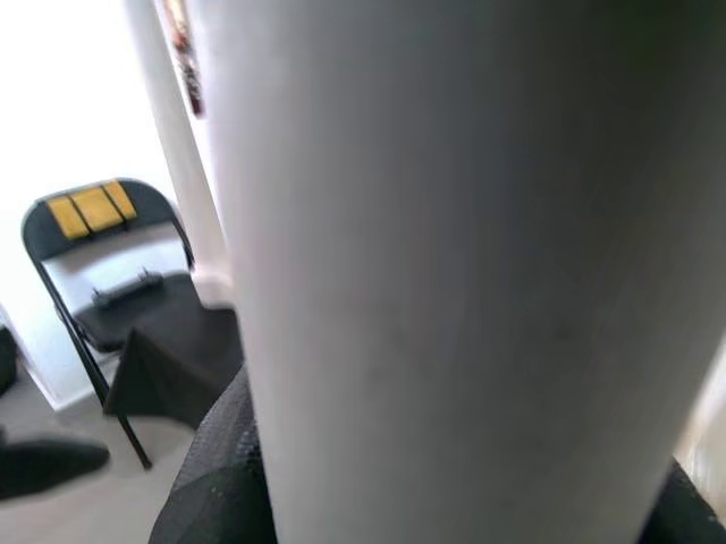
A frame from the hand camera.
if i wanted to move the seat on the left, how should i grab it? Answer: by the top of its backrest frame
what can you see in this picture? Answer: a black chair with yellow patches, a large grey blurry object, white walls, a pale floor and some dark shapes
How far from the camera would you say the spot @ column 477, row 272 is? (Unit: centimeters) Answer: 4.8cm
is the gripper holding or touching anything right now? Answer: a big blurry grey surface is right up between the dark parts at the bottom edge, but i can't tell if it's actually being gripped.
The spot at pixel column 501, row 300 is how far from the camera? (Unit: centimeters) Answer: 4.8cm
